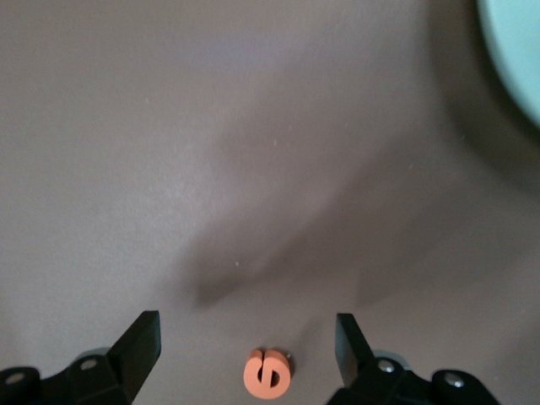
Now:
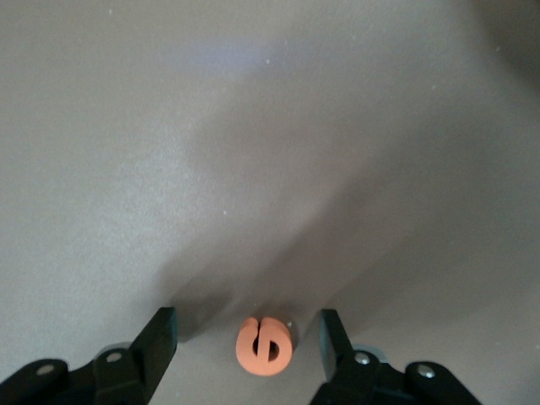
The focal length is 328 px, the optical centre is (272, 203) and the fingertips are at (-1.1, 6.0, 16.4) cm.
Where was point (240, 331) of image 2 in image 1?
[247, 362]
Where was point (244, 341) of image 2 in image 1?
[250, 370]
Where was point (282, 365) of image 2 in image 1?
[282, 390]
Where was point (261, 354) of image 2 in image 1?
[264, 381]
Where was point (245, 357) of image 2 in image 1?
[251, 383]
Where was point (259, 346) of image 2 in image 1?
[263, 374]
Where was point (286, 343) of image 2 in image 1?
[285, 372]
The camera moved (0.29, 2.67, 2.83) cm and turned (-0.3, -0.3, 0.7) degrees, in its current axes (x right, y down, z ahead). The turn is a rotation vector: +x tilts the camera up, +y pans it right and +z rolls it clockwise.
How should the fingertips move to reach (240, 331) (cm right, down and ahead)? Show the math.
Same point in image 1: (247, 362)
Lens distortion: small
Corrected for the turn = (247, 362) rotated by (0.3, 0.3, -0.7) degrees = (251, 360)
Disparity in y = 360 − 331 = 29 px
Pixels from centre = 360 − 203 = 157 px
Depth = (focal length × move down − pixels from centre × move ahead) ÷ disparity = (328 × 2.67 − 157 × 2.83) ÷ 29 = (875.76 − 444.31) ÷ 29 = 431.45 ÷ 29 = 14.9 cm
Right of the camera = (x − centre x) × depth ÷ focal length = (240 − 272) × 14.9 ÷ 328 = -1.5 cm
Down from the camera = (y − centre y) × depth ÷ focal length = (331 − 203) × 14.9 ÷ 328 = 5.8 cm
Offset = (right, down, depth) − fingertips = (-1.5, 5.8, 14.9) − (-1.1, 6.0, 16.4) = (-0.4, -0.2, -1.5) cm
Between the fingers? yes
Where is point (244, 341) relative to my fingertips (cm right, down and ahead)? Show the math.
Same point in image 1: (250, 370)
Lens distortion: small
Corrected for the turn = (250, 370) rotated by (0.3, 0.3, -0.7) degrees = (254, 368)
Disparity in y = 368 − 341 = 27 px
Pixels from centre = 368 − 203 = 165 px
Depth = (focal length × move down − pixels from centre × move ahead) ÷ disparity = (328 × 2.67 − 165 × 2.83) ÷ 27 = (875.76 − 466.95) ÷ 27 = 408.81 ÷ 27 = 15.1 cm
Right of the camera = (x − centre x) × depth ÷ focal length = (244 − 272) × 15.1 ÷ 328 = -1.3 cm
Down from the camera = (y − centre y) × depth ÷ focal length = (341 − 203) × 15.1 ÷ 328 = 6.4 cm
Offset = (right, down, depth) − fingertips = (-1.3, 6.4, 15.1) − (-1.1, 6.0, 16.4) = (-0.2, 0.4, -1.3) cm
Between the fingers? yes
